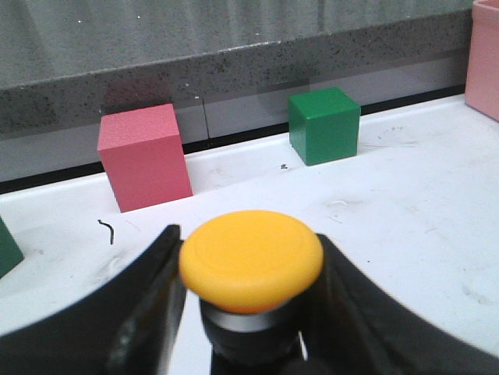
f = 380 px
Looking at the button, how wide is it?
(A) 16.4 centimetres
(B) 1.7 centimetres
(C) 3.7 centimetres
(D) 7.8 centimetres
C
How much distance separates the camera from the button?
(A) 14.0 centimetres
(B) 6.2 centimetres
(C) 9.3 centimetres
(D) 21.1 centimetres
C
